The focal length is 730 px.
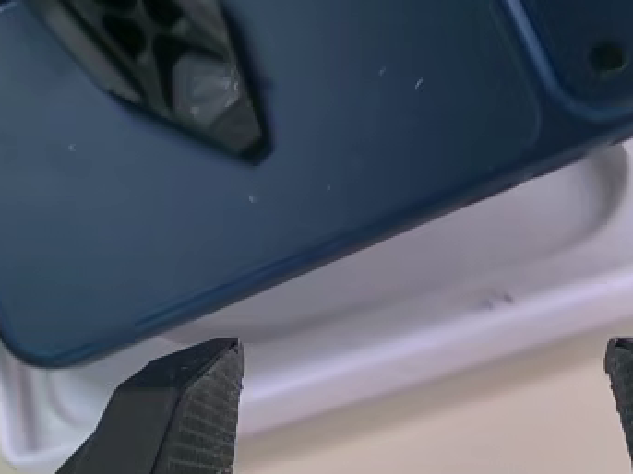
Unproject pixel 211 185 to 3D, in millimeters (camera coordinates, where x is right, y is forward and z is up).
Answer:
(-18, 131, 9)

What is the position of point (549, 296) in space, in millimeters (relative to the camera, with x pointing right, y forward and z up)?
(54, 167, -14)

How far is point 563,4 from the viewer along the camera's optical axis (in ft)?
0.404

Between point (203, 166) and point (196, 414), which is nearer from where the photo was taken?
point (196, 414)

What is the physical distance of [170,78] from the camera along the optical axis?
132 mm

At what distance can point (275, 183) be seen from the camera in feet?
0.423

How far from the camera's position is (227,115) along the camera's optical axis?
5.12 inches

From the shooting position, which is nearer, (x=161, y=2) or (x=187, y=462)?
(x=187, y=462)

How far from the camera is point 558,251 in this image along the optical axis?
0.176m

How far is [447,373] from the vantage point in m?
0.163

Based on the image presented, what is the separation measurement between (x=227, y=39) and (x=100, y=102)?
2.6 cm

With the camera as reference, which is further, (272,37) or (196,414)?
(272,37)

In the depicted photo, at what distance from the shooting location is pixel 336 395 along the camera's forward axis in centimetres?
16.2

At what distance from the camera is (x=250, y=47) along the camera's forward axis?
13.2 centimetres

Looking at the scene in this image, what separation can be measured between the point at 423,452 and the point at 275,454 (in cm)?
3.2

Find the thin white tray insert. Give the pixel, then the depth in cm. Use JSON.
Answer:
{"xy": [390, 342], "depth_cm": 16.5}

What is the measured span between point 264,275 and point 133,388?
0.052 m
